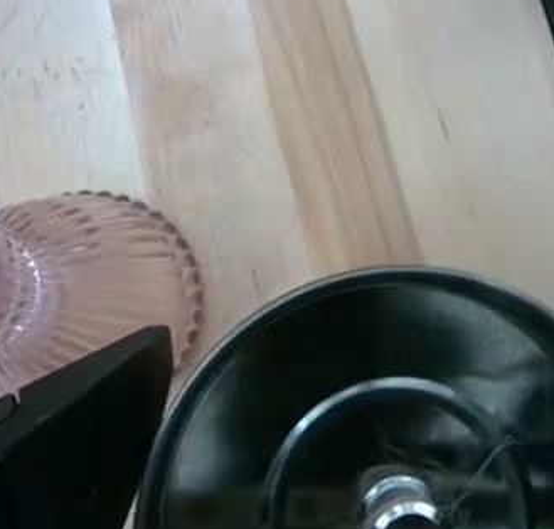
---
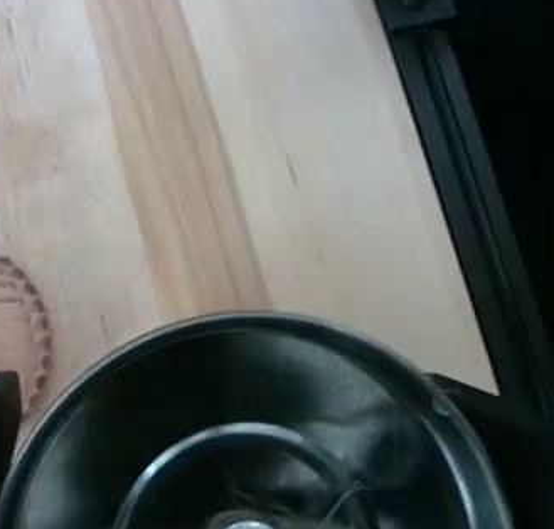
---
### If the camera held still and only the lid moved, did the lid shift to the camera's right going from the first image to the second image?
no

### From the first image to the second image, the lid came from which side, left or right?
right

